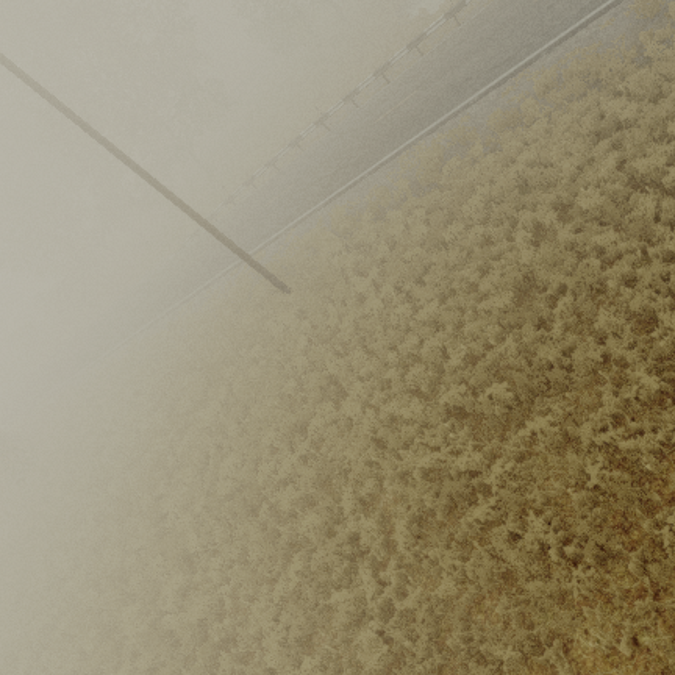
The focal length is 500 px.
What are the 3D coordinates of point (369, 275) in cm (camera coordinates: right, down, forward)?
(101, -180, 1494)

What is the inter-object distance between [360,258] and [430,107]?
7.28 meters

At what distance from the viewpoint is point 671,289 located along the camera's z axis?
26.8 ft

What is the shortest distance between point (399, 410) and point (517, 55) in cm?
1323

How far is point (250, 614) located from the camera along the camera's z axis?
10.9 metres

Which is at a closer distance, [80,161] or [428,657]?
[428,657]

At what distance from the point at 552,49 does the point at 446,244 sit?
7.67m

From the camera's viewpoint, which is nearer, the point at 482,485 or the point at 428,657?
the point at 428,657

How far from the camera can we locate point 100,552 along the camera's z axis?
56.6ft

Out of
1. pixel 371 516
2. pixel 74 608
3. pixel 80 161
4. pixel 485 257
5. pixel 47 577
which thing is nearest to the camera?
pixel 371 516

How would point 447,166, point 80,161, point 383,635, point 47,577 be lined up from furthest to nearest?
point 80,161
point 47,577
point 447,166
point 383,635

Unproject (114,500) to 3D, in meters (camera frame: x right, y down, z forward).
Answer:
(-8.35, 6.24, 19.42)

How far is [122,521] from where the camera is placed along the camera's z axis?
1700 cm

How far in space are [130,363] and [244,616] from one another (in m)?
18.8

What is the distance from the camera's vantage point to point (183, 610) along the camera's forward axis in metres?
12.4

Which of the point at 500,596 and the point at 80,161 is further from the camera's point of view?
the point at 80,161

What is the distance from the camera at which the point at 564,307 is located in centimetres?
927

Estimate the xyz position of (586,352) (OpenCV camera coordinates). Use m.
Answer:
(4.31, 0.26, 8.28)

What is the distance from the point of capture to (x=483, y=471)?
27.7 ft
